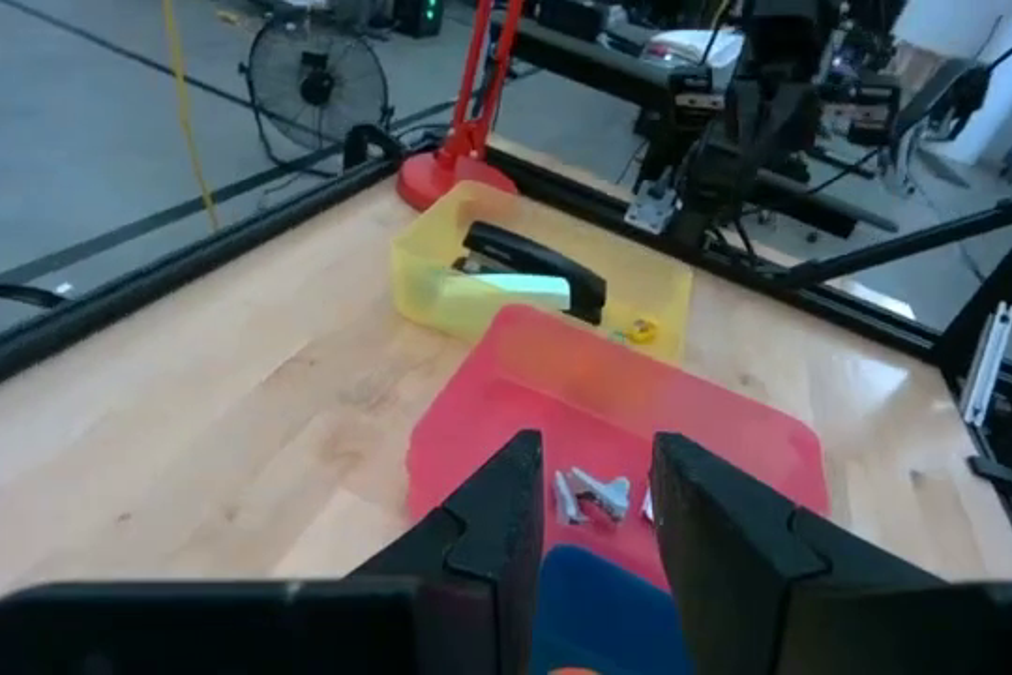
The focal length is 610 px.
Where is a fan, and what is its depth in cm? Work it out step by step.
Position in the image: (313, 72)
Edge pixels: (251, 97), (379, 62)
Apparent span = sqrt((379 - 251)**2 + (97 - 62)**2) = 133 px
Real span ~ 56.8 cm
Distance from the camera = focal length * real span / apparent span = 610 * 56.8 / 133 = 260.5 cm
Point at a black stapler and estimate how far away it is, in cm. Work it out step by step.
Position in the image: (505, 252)
Edge pixels: (462, 242), (603, 298)
Apparent span = sqrt((603 - 462)**2 + (298 - 242)**2) = 152 px
Real span ~ 14.3 cm
Distance from the camera = focal length * real span / apparent span = 610 * 14.3 / 152 = 57.4 cm
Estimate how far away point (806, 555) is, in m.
0.063
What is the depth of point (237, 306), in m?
0.475
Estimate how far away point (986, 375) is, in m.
0.687
